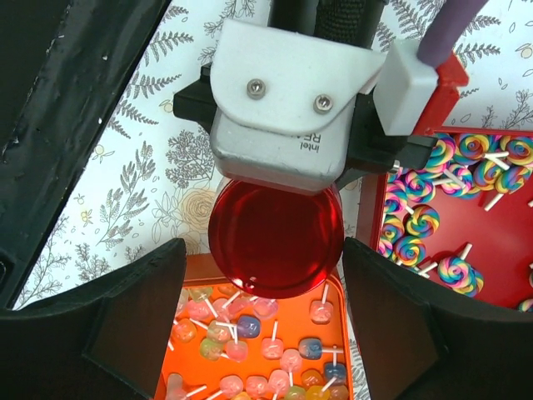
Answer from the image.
From the TCP, which is closer: the orange tray seen at (x=198, y=371) or the red lid seen at (x=276, y=239)?
red lid

